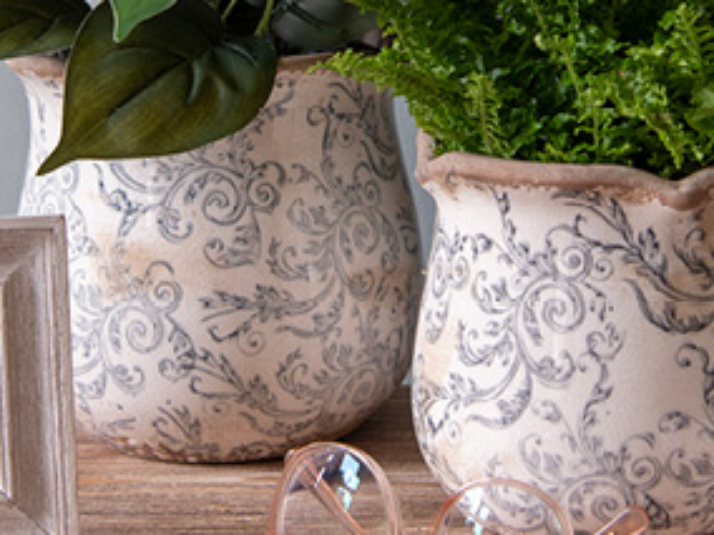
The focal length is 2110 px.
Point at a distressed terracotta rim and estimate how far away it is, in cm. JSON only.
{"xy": [607, 177], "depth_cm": 77.6}
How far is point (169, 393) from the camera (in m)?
0.900
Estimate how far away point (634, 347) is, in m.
0.791
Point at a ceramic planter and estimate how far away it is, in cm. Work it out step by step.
Position in the image: (237, 275)
Edge pixels: (76, 370), (403, 169)
Span in pixels = √((403 - 76)² + (370 - 169)²) = 384 px
Actual span ≈ 16.4 cm
Depth = focal length × actual span / span in pixels = 2110 × 16.4 / 384 = 90.1 cm
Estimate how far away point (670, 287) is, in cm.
78.9
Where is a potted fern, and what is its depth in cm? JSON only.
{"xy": [619, 174], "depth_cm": 77.4}
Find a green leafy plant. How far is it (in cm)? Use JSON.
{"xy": [614, 11], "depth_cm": 80.5}
